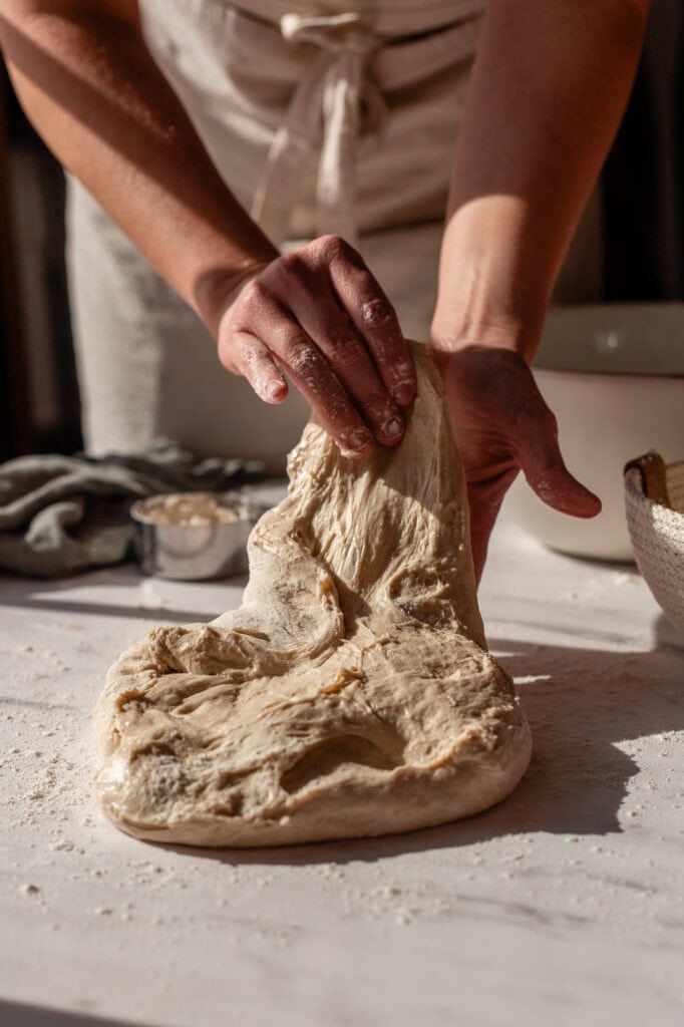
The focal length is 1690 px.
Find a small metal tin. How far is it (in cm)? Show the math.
Location: (195, 534)
Opposite edges: (136, 540), (252, 528)
Size in the image = √((252 - 136)² + (540 - 528)²) = 117 px
Actual size ≈ 8.3 cm
Depth = focal length · actual size / size in the image = 1690 · 8.3 / 117 = 119.9 cm
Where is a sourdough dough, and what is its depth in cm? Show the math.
Location: (326, 668)
Opposite edges: (174, 840), (465, 503)
Size in the image = √((465 - 174)² + (840 - 503)²) = 445 px
Actual size ≈ 24.3 cm
Depth = focal length · actual size / size in the image = 1690 · 24.3 / 445 = 92.3 cm
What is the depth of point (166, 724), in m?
0.90
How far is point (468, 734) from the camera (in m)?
0.89
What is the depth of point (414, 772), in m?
0.88
